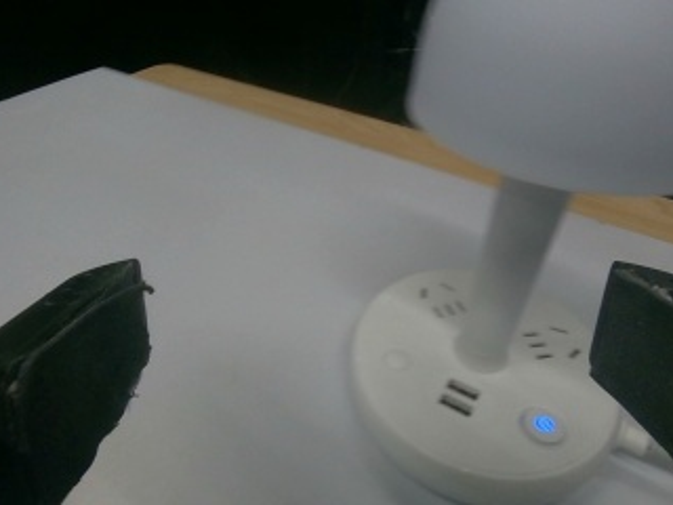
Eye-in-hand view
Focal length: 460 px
1. How do the round button at 543,426 and the white stem compare, which is closer to the camera?
The white stem.
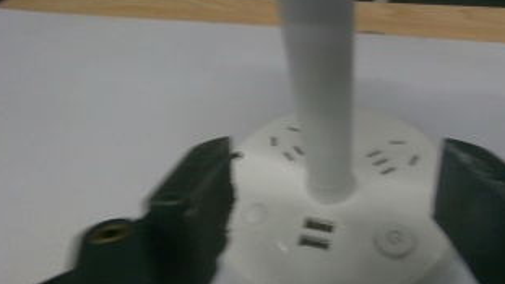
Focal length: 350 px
2. How do the round button at 395,237 and the white stem at 319,5 compare, which is closer to the camera?
The white stem.
